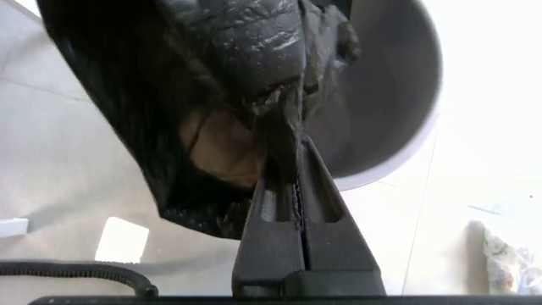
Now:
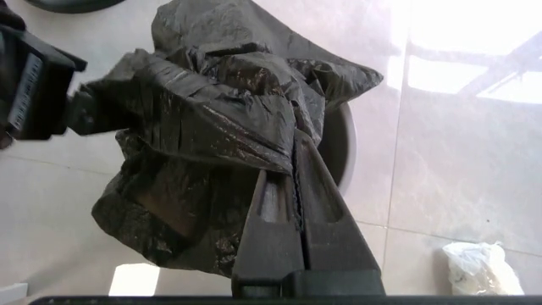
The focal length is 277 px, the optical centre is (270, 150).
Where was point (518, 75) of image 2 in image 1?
out of view
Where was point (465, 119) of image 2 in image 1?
[520, 86]
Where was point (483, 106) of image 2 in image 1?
out of view
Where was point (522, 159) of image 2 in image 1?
out of view
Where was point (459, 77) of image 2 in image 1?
[520, 40]
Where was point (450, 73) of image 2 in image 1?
[510, 34]
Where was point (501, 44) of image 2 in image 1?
out of view
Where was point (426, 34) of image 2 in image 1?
out of view
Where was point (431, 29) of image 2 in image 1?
out of view
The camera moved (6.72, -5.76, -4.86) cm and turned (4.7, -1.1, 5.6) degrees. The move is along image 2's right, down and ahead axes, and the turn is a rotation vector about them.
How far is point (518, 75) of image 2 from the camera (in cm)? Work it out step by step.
Same point in image 1: out of view, so can't triangulate
Depth by eye ≈ 57.2 cm
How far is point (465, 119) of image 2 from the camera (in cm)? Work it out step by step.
Same point in image 1: (520, 86)
Lens distortion: small
Without the rotation = (520, 86) rotated by (-4.7, 1.1, -5.6) degrees = (519, 84)
Parallax in x = 519 - 465 = 54 px
Pixels from centre = 519 - 270 = 249 px
Depth = (focal length × move right - pixels from centre × move ahead) / parallax = (277 × 6.72 - 249 × (-4.86)) / 54 = (1861.44 - (-1210.14)) / 54 = 3071.58 / 54 = 56.9 cm
